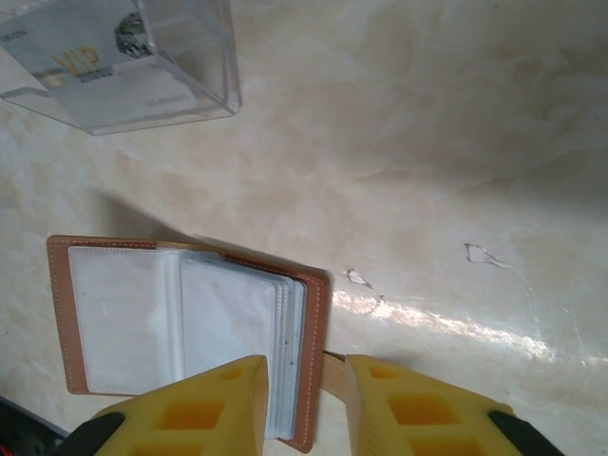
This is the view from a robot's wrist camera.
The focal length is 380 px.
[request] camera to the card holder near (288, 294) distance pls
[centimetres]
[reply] Around 17.6 cm
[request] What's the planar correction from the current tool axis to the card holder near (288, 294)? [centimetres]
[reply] Left: 0.8 cm, down: 3.0 cm
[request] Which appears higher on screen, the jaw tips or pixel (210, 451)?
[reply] The jaw tips
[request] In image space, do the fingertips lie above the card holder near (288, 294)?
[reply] No
